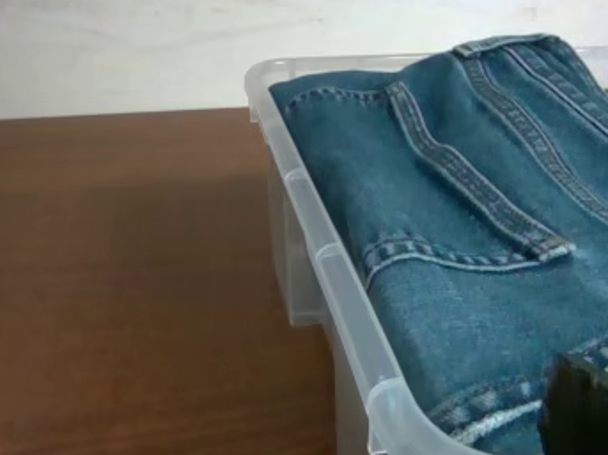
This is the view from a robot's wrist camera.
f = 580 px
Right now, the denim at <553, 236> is 16.0cm from the gripper tips.
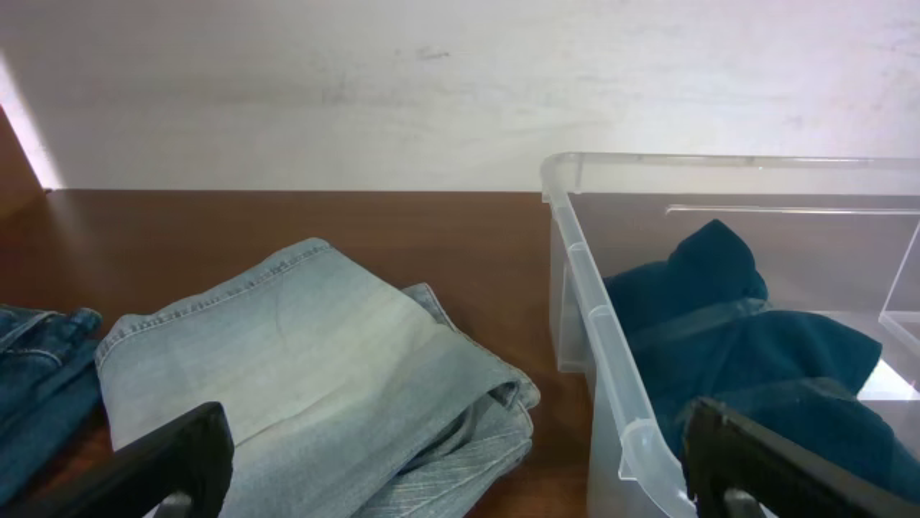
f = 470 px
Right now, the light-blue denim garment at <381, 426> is 16.5cm from the gripper tips.
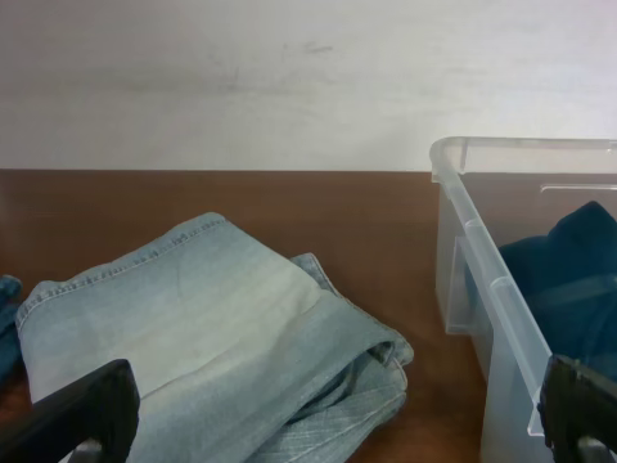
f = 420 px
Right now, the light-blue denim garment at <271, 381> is 16.5cm from the gripper tips.
